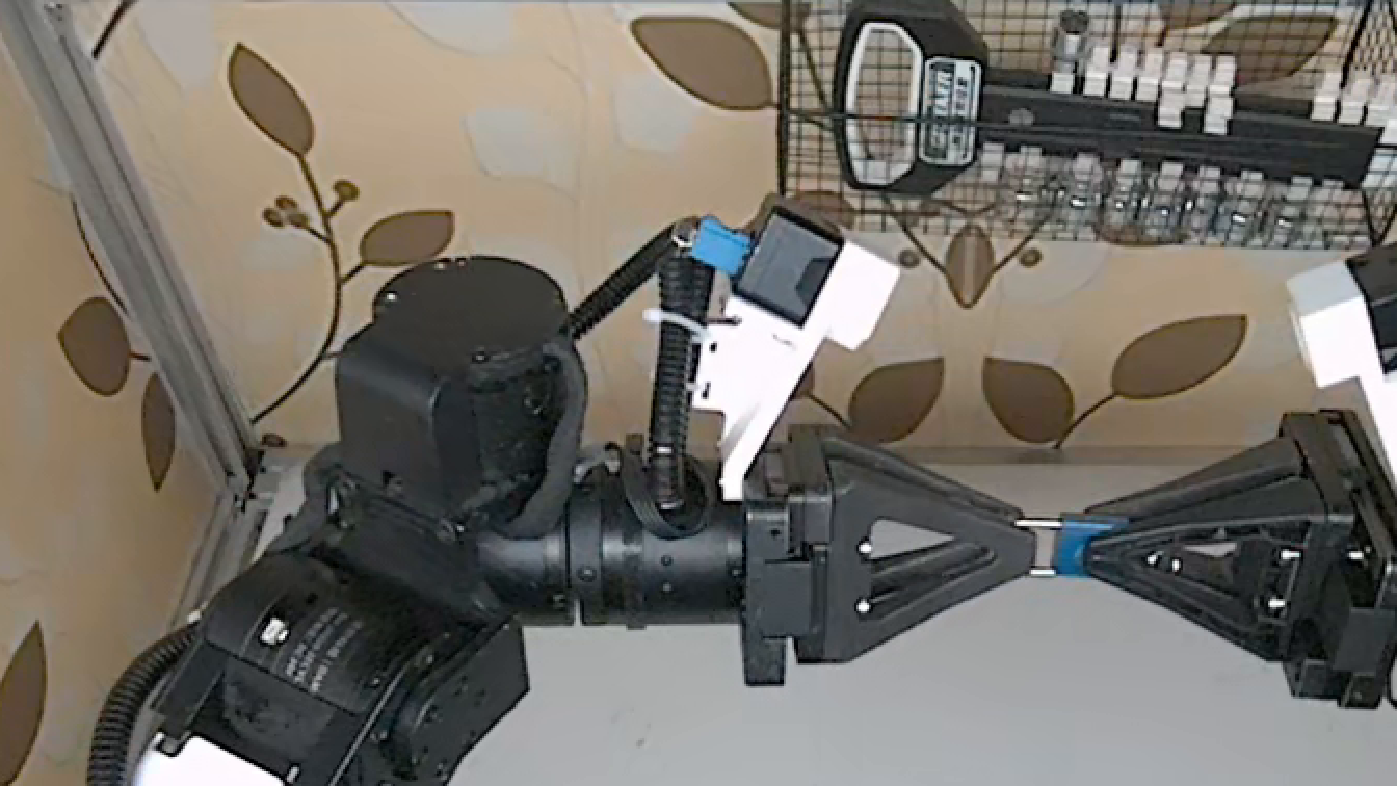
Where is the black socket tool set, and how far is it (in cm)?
(1138, 156), 87.4 cm
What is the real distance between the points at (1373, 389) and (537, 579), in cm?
27.3
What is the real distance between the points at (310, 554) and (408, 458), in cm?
6.7
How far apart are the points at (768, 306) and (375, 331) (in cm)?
11.9
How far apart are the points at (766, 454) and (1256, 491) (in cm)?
16.7
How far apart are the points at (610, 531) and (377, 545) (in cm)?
7.1
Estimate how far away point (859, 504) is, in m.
0.490
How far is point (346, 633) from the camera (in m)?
0.441
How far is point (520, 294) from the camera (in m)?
0.454
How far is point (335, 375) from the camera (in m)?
0.431
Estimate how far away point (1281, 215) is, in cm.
89.5
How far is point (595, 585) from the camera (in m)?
0.495
